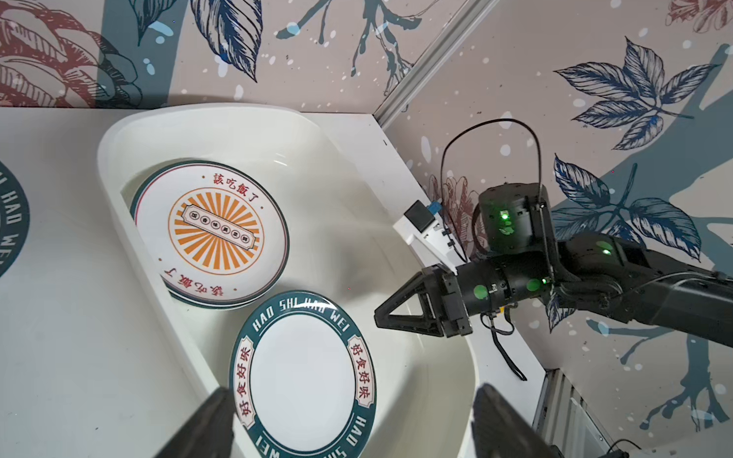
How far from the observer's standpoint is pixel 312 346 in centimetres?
41.5

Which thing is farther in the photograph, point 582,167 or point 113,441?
point 582,167

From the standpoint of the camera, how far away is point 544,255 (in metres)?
0.36

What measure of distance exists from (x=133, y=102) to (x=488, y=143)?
69.2 cm

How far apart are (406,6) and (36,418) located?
726 millimetres

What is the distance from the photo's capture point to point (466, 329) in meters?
0.37

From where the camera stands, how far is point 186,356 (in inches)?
9.77

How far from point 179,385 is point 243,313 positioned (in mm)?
91

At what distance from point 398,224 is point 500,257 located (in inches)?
4.78

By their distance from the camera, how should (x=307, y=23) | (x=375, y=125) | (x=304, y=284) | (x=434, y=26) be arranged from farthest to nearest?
(x=375, y=125) → (x=434, y=26) → (x=307, y=23) → (x=304, y=284)

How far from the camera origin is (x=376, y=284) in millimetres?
529

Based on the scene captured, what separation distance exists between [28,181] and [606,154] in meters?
0.86

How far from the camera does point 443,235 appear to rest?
41.6 cm

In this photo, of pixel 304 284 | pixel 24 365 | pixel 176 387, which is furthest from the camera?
pixel 304 284

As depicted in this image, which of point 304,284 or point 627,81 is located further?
point 627,81

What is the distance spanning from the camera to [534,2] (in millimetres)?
658

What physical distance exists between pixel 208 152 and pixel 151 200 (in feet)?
0.34

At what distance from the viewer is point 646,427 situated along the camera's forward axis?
73.2 centimetres

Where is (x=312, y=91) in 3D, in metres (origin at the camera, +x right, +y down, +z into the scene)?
(-0.112, -0.265, 0.665)

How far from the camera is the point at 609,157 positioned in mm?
647

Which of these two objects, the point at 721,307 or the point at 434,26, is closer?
the point at 721,307

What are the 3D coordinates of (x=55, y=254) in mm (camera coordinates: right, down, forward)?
(-287, 22, 294)

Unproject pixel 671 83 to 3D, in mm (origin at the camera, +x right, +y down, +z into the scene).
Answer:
(514, -232, 572)
